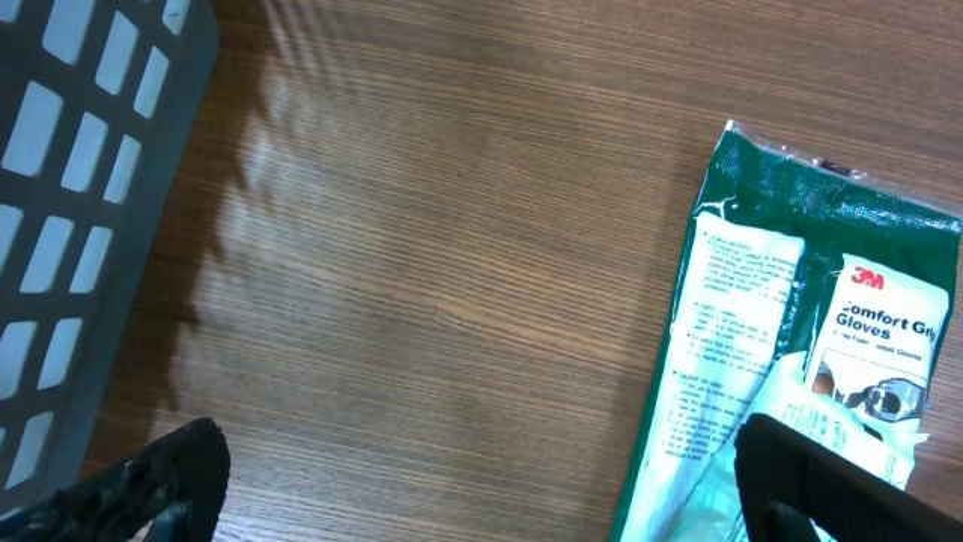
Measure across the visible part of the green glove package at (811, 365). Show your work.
Physical size ~ 12.9 cm
Edge pixels: (665, 329), (926, 395)
Size in pixels = sqrt((926 - 665)**2 + (395 - 329)**2) = 269 px
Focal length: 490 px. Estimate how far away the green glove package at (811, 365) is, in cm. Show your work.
Distance from the camera = focal length * physical size / size in pixels = 490 * 12.9 / 269 = 23.5 cm
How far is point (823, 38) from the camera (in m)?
0.256
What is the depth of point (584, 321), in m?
0.241
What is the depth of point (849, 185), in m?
0.245
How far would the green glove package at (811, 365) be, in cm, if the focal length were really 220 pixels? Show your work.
Distance from the camera = focal length * physical size / size in pixels = 220 * 12.9 / 269 = 10.6 cm
